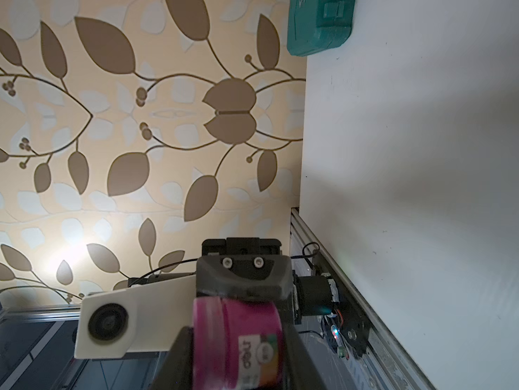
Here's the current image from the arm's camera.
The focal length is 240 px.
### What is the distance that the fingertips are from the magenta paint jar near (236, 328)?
1.2 cm.

